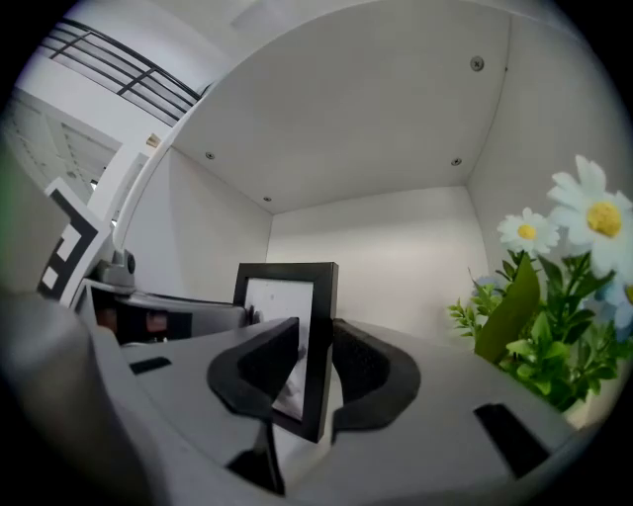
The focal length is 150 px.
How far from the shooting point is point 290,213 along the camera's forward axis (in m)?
0.314

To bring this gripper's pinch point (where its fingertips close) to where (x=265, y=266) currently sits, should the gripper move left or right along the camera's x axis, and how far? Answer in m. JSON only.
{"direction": "left", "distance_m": 0.043}

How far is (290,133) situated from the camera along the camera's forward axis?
0.145 m

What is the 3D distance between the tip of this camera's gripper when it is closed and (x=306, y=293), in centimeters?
2.3

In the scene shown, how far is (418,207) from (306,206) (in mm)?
204

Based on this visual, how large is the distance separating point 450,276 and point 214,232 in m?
0.350

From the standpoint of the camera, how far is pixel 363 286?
0.211m

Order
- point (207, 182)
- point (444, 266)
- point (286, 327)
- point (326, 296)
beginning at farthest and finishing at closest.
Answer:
point (207, 182) → point (444, 266) → point (326, 296) → point (286, 327)

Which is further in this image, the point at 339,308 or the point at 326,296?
the point at 339,308

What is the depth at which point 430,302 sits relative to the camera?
16.2 cm

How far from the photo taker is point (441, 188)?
7.50 inches

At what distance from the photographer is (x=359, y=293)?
21.1 centimetres

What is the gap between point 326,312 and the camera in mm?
112

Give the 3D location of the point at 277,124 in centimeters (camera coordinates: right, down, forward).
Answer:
(-4.2, -13.7, 13.3)

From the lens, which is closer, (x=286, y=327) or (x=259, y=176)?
(x=286, y=327)

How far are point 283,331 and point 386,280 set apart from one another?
0.165m

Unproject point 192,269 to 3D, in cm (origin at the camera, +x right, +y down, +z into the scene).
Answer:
(-17.2, 2.9, 17.3)

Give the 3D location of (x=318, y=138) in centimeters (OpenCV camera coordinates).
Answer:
(0.4, -12.8, 15.1)

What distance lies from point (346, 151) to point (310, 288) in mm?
166

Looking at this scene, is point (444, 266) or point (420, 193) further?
point (420, 193)

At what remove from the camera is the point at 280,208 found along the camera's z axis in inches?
12.00

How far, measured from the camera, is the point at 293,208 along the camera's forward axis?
304 millimetres

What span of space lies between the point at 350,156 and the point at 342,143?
0.073ft

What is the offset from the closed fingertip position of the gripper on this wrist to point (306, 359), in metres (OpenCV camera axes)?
(-0.001, 0.039, 0.001)

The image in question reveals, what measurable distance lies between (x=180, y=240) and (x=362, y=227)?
0.888 feet

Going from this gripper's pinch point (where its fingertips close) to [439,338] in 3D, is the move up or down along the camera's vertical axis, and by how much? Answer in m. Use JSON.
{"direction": "down", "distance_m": 0.064}

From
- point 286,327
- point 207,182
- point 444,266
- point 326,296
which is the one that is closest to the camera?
point 286,327
